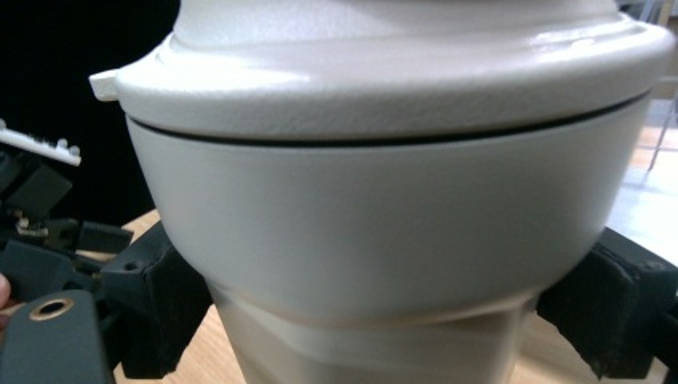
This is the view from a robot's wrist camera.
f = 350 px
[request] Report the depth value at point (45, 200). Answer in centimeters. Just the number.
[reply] 20.4
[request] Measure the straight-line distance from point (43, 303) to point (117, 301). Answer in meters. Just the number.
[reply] 0.011
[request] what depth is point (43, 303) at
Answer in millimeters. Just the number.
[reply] 61
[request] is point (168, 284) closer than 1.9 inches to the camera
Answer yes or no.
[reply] No
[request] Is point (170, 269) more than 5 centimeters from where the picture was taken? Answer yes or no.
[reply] Yes
